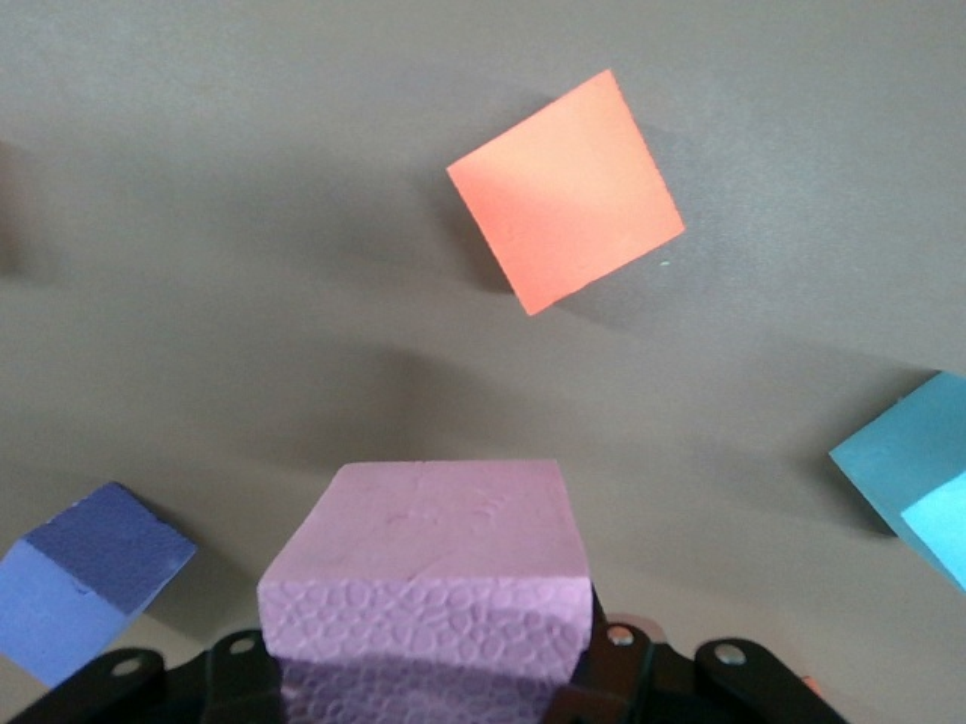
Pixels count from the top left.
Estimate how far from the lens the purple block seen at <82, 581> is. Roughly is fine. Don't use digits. two hundred fifty-six millimetres
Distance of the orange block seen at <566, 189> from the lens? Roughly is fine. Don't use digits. one hundred ninety-six millimetres
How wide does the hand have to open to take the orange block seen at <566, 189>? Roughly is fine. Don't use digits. sixty millimetres
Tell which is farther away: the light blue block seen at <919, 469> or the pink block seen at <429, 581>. the light blue block
